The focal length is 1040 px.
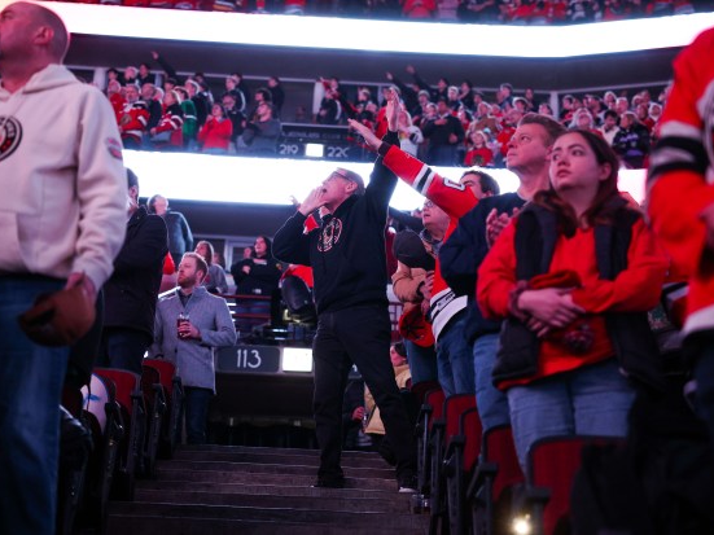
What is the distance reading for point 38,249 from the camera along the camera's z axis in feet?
7.92

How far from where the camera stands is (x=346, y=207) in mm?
5234

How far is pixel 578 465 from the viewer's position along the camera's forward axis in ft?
7.41

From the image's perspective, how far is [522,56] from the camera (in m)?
18.7

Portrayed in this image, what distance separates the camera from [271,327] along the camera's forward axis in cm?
935

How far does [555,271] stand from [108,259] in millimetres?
1127

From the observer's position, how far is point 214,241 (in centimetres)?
1668

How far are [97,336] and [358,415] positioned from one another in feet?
17.0

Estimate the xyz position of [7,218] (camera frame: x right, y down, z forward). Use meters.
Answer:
(-0.81, -0.11, 2.40)

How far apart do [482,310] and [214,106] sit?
12.9m

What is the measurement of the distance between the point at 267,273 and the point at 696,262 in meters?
8.97

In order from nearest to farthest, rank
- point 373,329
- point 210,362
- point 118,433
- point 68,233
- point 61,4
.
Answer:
point 68,233 → point 118,433 → point 373,329 → point 210,362 → point 61,4

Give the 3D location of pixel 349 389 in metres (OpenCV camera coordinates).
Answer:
(-0.06, 0.95, 8.05)

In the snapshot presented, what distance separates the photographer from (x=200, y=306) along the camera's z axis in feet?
21.5

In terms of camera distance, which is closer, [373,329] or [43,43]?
[43,43]

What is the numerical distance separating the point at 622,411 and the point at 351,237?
2.69 m

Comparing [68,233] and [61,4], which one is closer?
[68,233]

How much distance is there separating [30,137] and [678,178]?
1.53 metres

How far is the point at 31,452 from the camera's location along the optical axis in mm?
2277

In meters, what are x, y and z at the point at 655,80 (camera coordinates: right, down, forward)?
(5.39, -3.37, 18.78)

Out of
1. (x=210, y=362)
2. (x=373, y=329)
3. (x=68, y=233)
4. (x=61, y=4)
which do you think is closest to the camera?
(x=68, y=233)

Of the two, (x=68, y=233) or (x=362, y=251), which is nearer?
(x=68, y=233)

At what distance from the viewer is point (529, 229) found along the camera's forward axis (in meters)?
2.80
